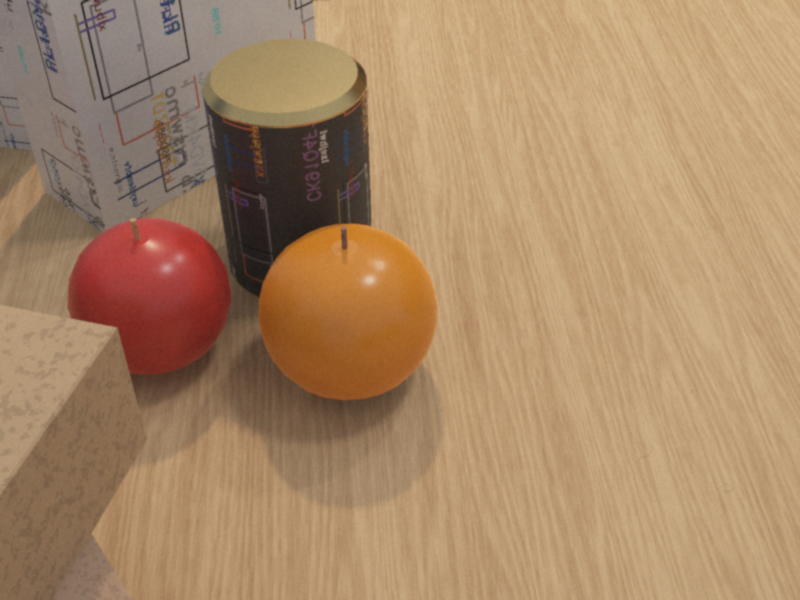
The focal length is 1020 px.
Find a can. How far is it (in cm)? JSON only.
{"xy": [286, 148], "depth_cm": 44.2}
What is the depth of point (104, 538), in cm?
40.6
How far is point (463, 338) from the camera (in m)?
0.49
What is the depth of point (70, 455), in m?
0.31
